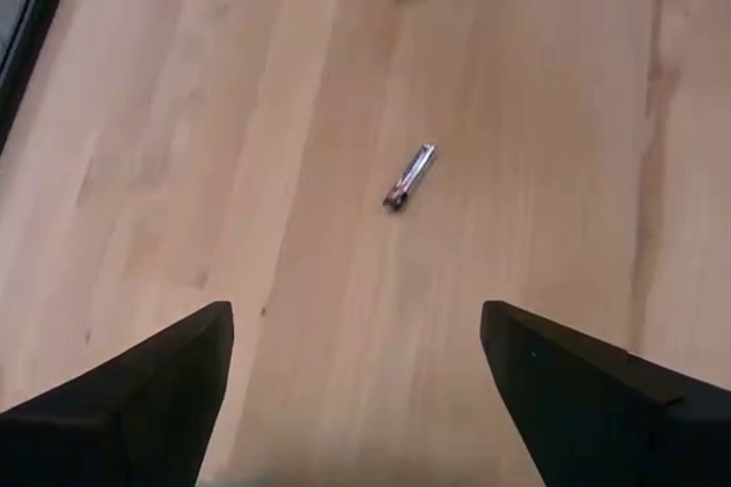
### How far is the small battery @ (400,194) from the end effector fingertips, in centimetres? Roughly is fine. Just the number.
16

